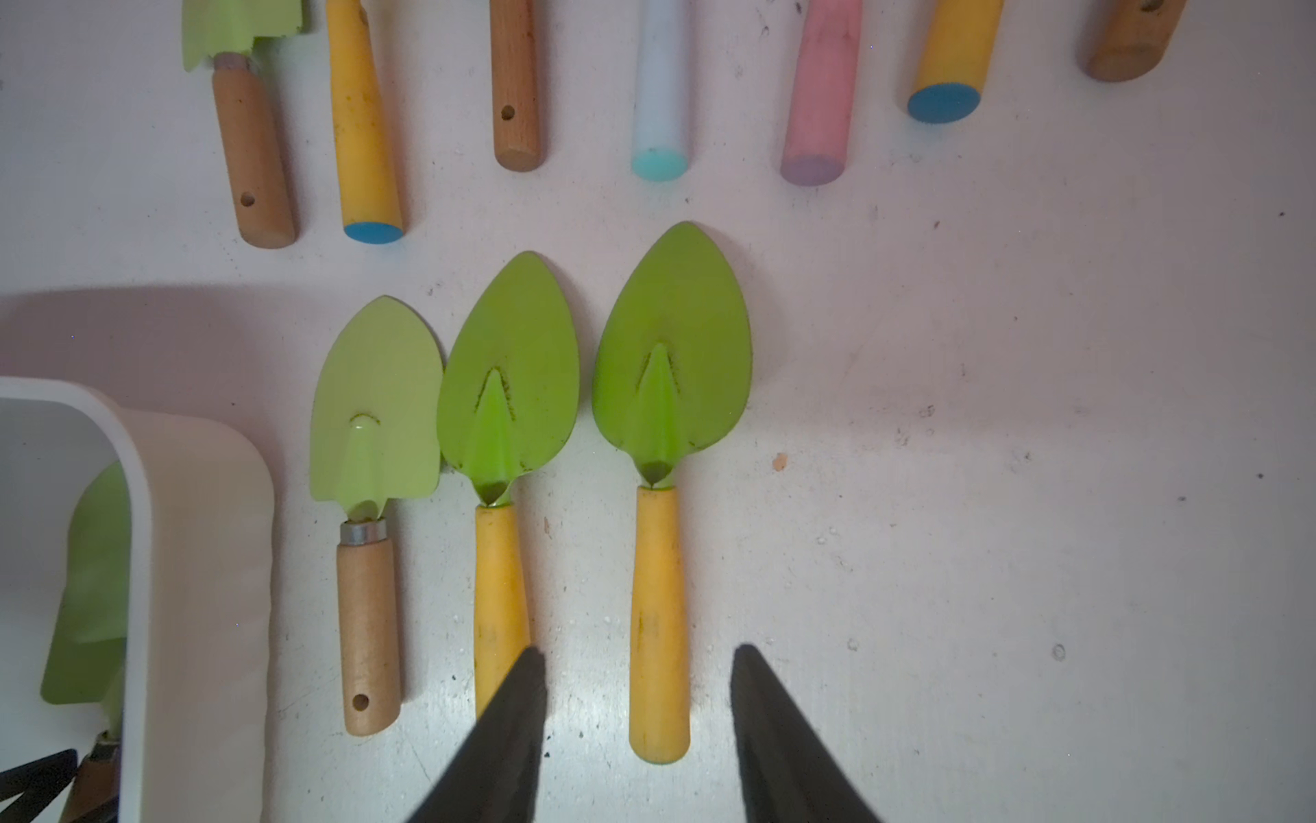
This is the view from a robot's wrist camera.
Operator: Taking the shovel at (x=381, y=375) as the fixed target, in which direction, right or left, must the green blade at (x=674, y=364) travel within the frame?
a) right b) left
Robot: b
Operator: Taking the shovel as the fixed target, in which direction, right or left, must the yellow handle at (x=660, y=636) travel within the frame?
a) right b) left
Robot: b
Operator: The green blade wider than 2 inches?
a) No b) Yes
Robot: b
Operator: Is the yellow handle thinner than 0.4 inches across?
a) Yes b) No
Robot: b
